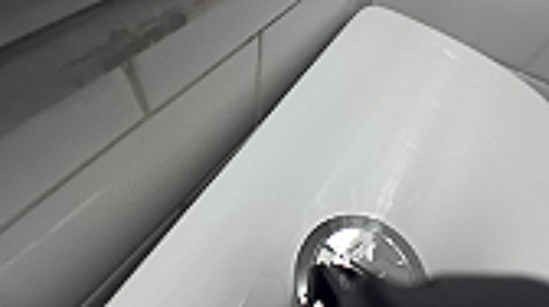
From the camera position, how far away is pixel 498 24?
26.4 centimetres

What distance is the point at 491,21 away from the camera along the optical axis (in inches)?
10.41

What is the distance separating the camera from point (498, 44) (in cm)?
27.3

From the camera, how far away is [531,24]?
249 millimetres

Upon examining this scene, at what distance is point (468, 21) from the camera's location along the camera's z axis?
0.905 ft

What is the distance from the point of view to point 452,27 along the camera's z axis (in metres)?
0.289

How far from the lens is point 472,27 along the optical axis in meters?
0.278
